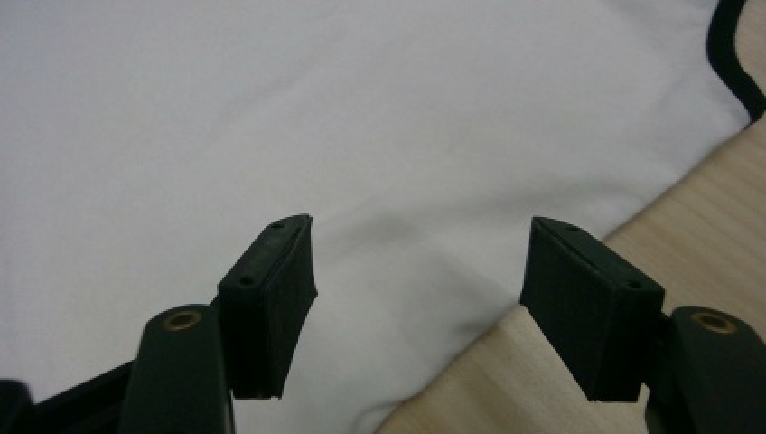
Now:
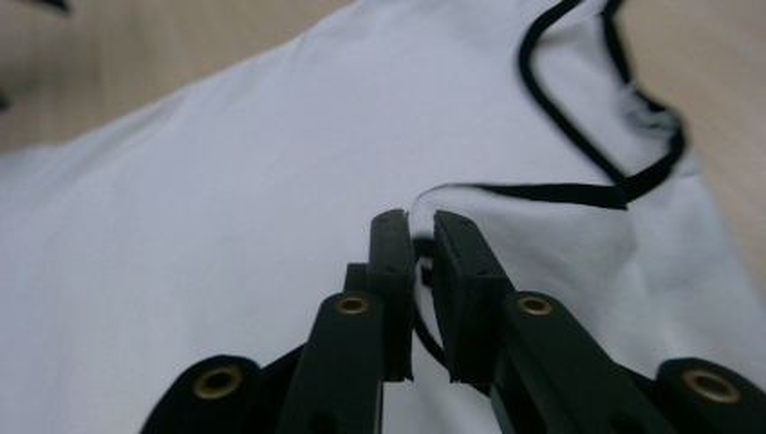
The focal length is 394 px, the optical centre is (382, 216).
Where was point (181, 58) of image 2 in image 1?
out of view
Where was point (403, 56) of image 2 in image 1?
out of view
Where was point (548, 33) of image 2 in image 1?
out of view
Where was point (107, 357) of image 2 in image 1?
[35, 161]
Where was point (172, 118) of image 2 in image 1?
out of view
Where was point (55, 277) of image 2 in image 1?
out of view
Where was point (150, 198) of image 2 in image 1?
[25, 28]
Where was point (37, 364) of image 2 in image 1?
out of view
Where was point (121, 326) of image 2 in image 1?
[40, 134]
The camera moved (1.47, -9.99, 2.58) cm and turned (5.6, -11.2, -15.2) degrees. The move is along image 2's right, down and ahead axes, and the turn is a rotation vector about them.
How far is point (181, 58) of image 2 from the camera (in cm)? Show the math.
In image 1: out of view, so can't triangulate
Estimated depth ≈ 26.1 cm
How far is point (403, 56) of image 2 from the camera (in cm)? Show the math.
In image 1: out of view, so can't triangulate
Estimated depth ≈ 23.3 cm
